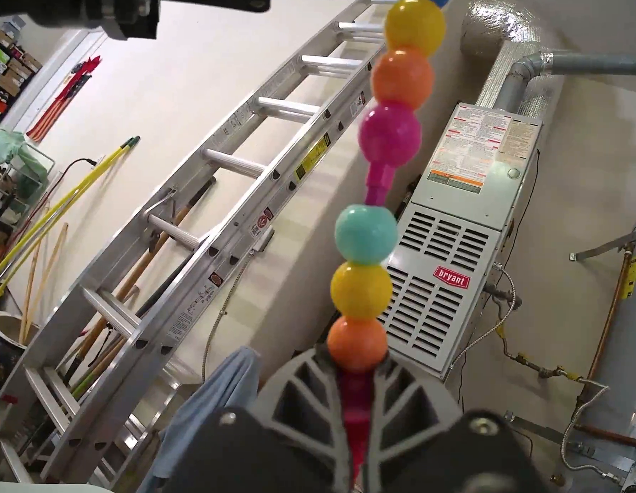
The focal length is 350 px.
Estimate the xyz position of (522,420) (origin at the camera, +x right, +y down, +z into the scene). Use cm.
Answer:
(91.0, 78.4, 136.9)

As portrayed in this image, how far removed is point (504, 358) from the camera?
1547mm

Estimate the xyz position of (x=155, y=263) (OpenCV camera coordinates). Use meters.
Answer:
(-0.723, 0.070, 1.551)

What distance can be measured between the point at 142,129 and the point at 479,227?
1916 millimetres

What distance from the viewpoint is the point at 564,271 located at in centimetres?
160.5

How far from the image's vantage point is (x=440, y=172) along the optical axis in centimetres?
124.9

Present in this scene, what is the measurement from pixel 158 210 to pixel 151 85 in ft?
4.796

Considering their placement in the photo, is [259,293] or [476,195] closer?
[476,195]

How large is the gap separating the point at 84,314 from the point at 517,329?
1.823 m

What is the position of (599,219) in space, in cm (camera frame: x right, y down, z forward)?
(152.4, -15.7, 163.6)

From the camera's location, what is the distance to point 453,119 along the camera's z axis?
51.93 inches

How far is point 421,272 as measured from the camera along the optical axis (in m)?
1.124

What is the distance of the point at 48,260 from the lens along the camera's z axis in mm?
1892

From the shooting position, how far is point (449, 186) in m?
1.211

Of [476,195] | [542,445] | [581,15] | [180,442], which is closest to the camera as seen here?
[180,442]

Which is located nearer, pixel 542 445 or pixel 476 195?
pixel 476 195

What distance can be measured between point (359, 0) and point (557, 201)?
1506 mm

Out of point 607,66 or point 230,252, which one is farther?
point 607,66

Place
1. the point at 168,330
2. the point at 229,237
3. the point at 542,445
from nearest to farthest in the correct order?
the point at 168,330
the point at 229,237
the point at 542,445

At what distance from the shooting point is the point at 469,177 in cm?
119.7

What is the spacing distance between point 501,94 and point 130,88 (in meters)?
2.302

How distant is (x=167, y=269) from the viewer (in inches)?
59.67

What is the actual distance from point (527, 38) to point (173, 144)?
1991 millimetres
